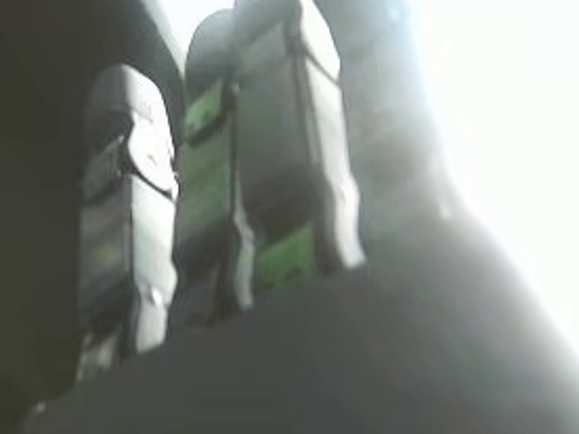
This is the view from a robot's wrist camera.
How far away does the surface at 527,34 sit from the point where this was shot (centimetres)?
About 50.6 centimetres
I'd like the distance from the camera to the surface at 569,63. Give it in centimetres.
About 50.2 centimetres
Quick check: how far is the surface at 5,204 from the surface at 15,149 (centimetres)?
About 7.4 centimetres
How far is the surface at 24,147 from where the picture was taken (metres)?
About 0.847 metres
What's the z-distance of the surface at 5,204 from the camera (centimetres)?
About 85.8 centimetres
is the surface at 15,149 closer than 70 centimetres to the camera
No
